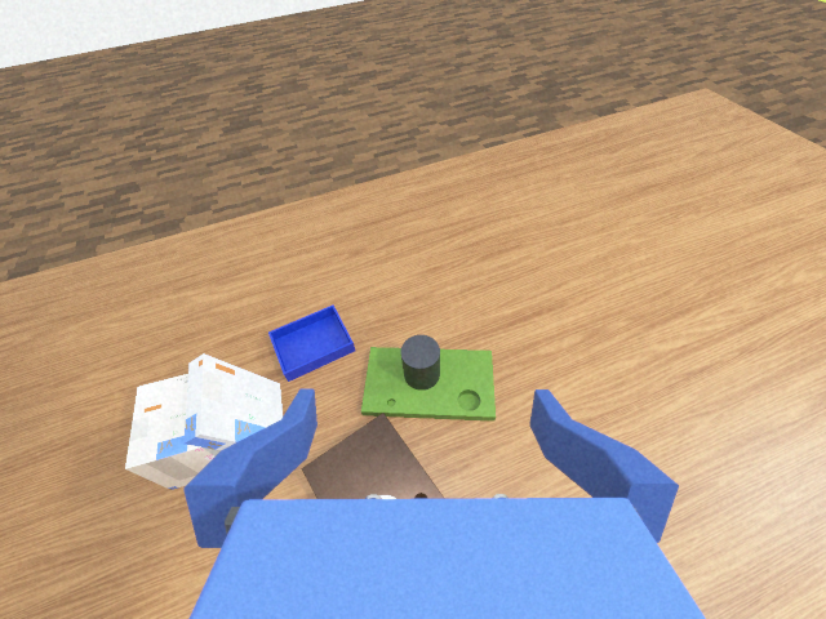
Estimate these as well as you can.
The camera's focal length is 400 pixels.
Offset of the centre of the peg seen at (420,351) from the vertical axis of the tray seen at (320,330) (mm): 142
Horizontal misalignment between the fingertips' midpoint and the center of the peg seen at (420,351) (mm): 146
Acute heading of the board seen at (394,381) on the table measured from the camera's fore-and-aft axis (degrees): 82
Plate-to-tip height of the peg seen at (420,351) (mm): 49
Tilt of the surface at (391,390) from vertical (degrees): 90
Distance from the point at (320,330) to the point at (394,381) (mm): 123
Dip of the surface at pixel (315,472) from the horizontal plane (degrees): 0
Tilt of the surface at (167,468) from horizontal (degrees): 90
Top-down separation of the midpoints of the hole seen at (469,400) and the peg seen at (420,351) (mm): 60
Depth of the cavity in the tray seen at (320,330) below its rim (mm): 16
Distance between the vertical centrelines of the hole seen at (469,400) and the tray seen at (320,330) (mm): 200
